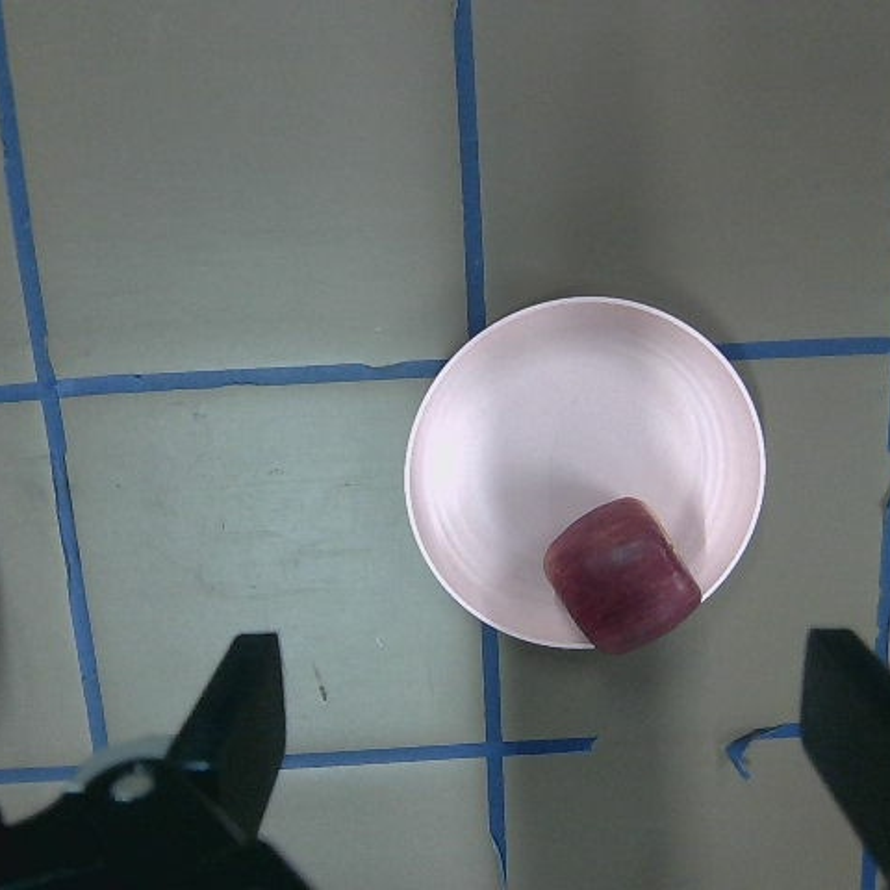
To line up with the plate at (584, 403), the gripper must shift right.
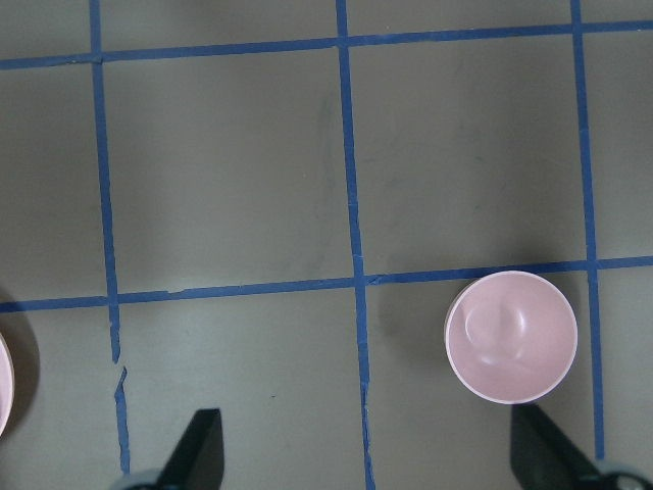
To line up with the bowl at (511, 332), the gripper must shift right.
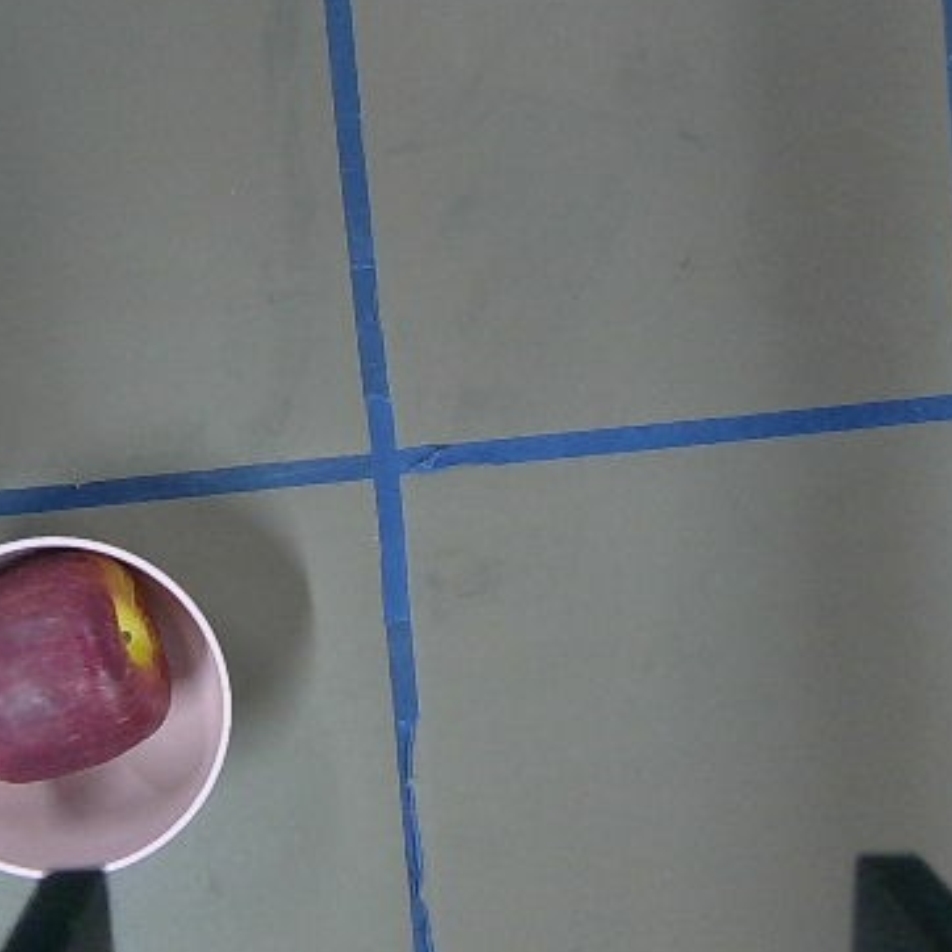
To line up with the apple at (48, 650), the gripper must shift left.
